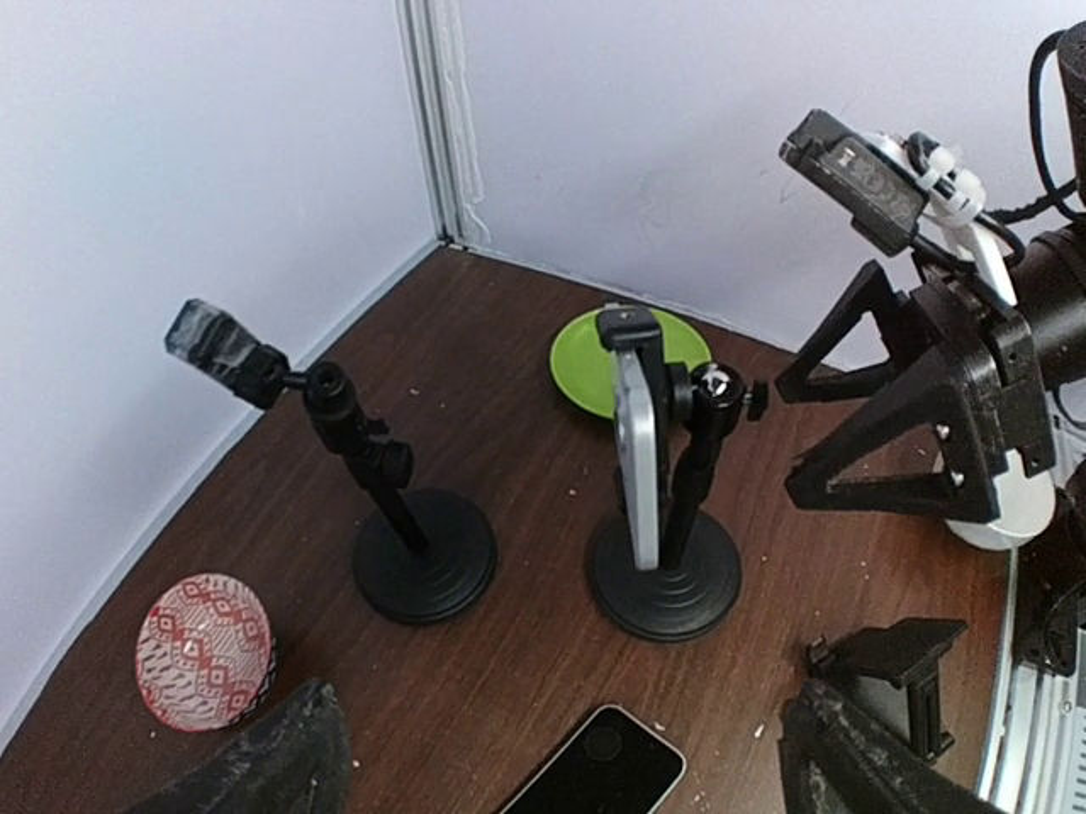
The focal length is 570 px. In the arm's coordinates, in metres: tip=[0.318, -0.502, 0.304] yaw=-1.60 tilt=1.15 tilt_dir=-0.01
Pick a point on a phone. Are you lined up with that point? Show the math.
Phone: pixel (616, 767)
Going straight down, the gripper lands at: (578, 806)
Gap right in the picture ≈ 0.024 m
Gap up in the picture ≈ 0.026 m
Picture right, in the arm's axes = (cos(yaw), sin(yaw)) = (cos(-1.60), sin(-1.60)) = (-0.029, -1.000)
Picture up, in the arm's axes = (-sin(yaw), cos(yaw)) = (1.000, -0.029)
Move = gap right × picture right + gap up × picture up = 0.024 × (-0.029, -1.000) + 0.026 × (1.000, -0.029) = (0.025, -0.025) m
New position = tip + move = (0.318, -0.502) + (0.025, -0.025) = (0.343, -0.527) m
Length of the move = √(0.025² + (-0.025)²) = 0.035 m
Lined up (within 0.02 m)? 0.035 ≥ 0.02, so no
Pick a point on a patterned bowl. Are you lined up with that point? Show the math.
Patterned bowl: pixel (206, 648)
Going straight down, the gripper lands at: (578, 806)
Gap right in the picture ≈ -0.285 m
Gap up in the picture ≈ 0.084 m
Picture right, in the arm's axes = (cos(yaw), sin(yaw)) = (cos(-1.60), sin(-1.60)) = (-0.029, -1.000)
Picture up, in the arm's axes = (-sin(yaw), cos(yaw)) = (1.000, -0.029)
Move = gap right × picture right + gap up × picture up = -0.285 × (-0.029, -1.000) + 0.084 × (1.000, -0.029) = (0.092, 0.283) m
New position = tip + move = (0.318, -0.502) + (0.092, 0.283) = (0.410, -0.219) m
Length of the move = √(0.092² + 0.283²) = 0.298 m
Lined up (within 0.02 m)? 0.298 ≥ 0.02, so no
